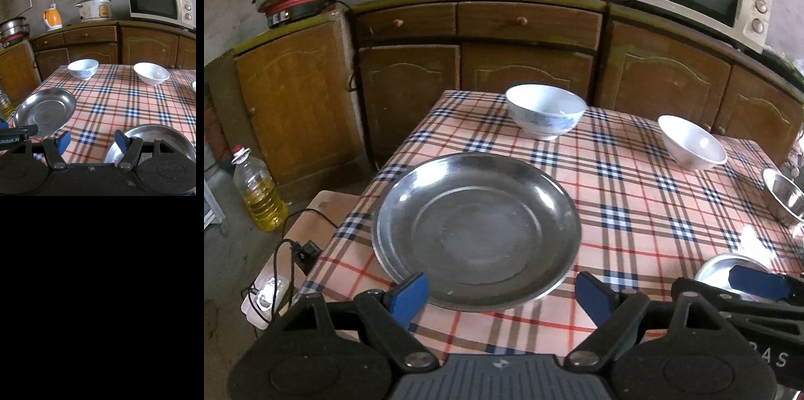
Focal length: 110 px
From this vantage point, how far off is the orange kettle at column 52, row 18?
0.737 m or so.
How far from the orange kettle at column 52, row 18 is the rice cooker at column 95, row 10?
~0.380 m
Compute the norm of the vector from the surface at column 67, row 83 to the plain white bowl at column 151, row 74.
About 0.367 m.
